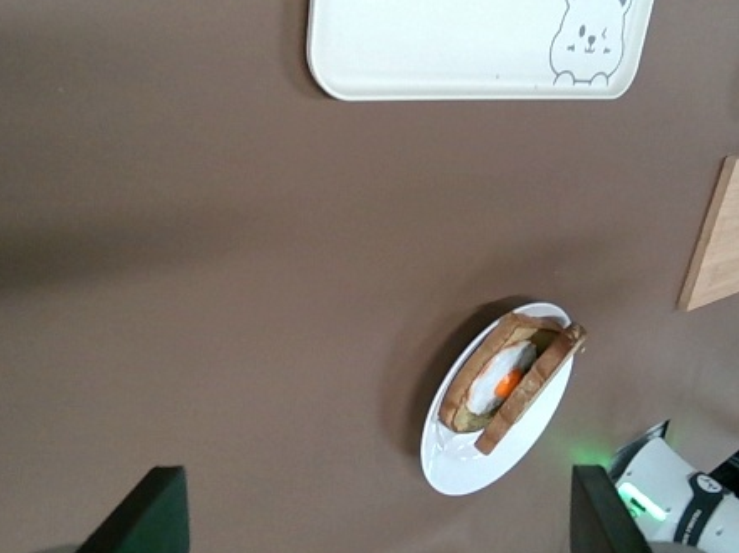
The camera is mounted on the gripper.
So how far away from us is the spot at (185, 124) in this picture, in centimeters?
38.5 centimeters
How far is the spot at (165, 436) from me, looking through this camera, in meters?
0.468 meters
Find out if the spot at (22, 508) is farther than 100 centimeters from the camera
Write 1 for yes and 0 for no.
0
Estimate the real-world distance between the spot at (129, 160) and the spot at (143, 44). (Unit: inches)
2.5 inches
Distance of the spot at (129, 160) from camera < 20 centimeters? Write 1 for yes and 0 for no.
0
